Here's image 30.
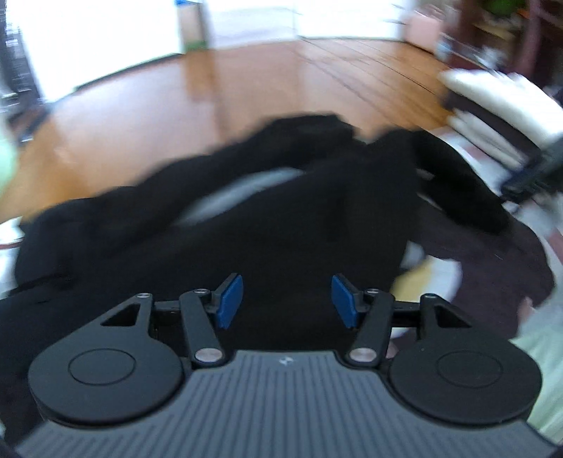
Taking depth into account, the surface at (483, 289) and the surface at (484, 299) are 1.4 centimetres apart.
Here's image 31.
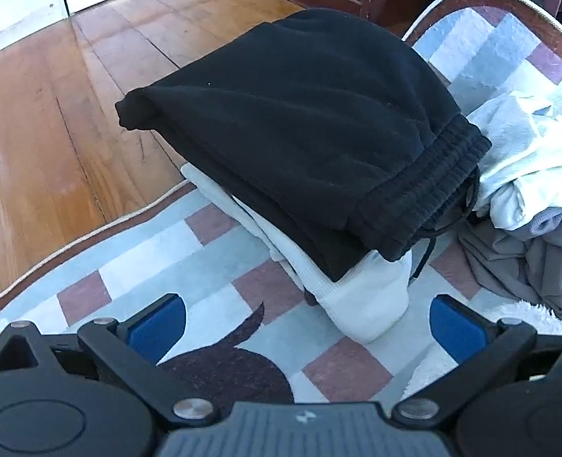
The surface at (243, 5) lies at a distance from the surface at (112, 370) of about 112.7 centimetres.
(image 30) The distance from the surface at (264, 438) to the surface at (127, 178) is 51.0 centimetres.
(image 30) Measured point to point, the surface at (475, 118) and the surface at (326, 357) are 61.1 centimetres apart.
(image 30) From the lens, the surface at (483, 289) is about 25.3 centimetres away.
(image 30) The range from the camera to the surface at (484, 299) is 24.5 centimetres.
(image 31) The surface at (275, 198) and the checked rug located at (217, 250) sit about 17.5 centimetres from each other.
